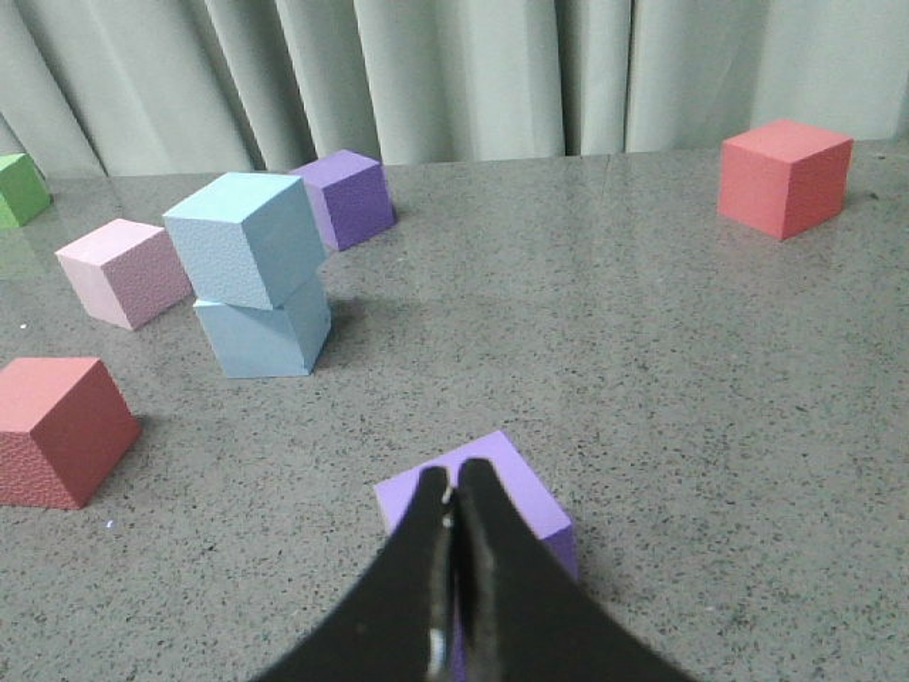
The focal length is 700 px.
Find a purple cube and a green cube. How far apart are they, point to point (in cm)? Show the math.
Purple cube: pixel (345, 183), depth ≈ 57.9 cm
Green cube: pixel (23, 192), depth ≈ 76.5 cm
Difference across the image ≈ 37.7 cm
Depth difference = 76.5 - 57.9 = 18.6 cm
Distance = √(difference across the image² + depth difference²) = √(37.7² + 18.6²) = 42.0 cm
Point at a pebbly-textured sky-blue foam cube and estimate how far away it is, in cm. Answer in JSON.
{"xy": [245, 235], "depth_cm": 38.9}
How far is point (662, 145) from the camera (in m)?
0.673
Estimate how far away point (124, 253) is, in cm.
52.3
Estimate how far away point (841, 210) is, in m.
0.527
